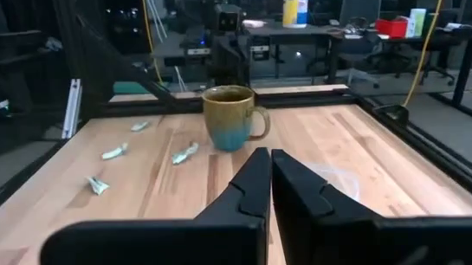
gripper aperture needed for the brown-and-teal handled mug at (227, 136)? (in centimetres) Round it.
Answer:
Best guess: 10cm.
